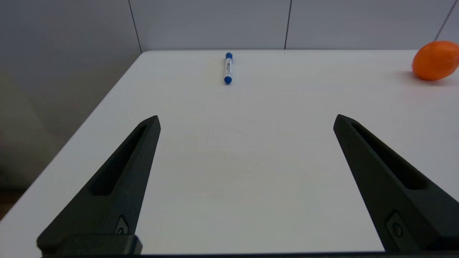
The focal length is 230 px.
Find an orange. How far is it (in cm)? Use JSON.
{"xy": [435, 60], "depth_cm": 44.9}
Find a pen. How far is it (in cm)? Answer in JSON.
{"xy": [227, 67], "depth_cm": 50.9}
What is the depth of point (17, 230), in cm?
23.1
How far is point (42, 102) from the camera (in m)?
0.746
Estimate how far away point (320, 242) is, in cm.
22.0
